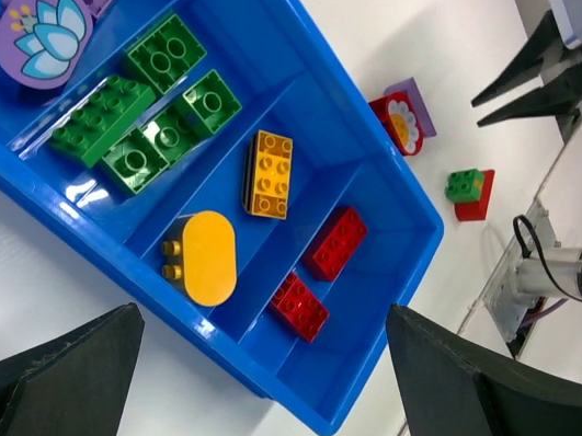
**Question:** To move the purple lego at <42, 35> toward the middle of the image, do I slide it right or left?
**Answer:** right

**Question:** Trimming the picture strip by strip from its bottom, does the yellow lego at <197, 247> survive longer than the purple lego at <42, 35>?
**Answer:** no

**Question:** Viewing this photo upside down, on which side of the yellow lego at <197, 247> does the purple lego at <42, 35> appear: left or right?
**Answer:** right

